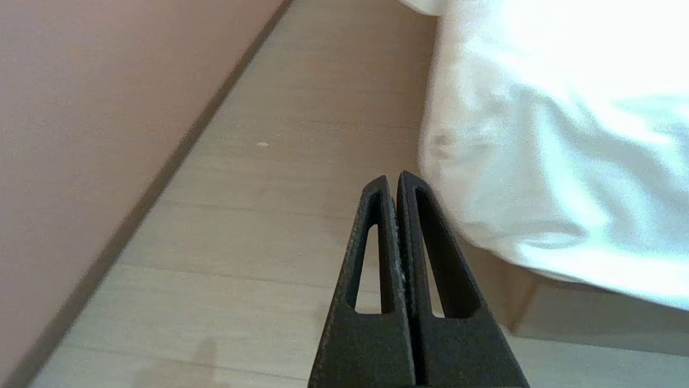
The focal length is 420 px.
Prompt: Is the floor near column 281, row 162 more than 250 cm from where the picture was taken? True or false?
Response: false

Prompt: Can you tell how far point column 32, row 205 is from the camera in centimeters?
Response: 74.6

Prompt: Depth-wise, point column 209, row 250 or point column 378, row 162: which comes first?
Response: point column 209, row 250

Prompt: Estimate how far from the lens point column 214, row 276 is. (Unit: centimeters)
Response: 91.3

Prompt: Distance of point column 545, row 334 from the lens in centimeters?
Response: 74.2

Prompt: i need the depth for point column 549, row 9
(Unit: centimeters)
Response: 45.6

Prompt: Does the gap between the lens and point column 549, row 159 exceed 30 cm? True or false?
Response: true

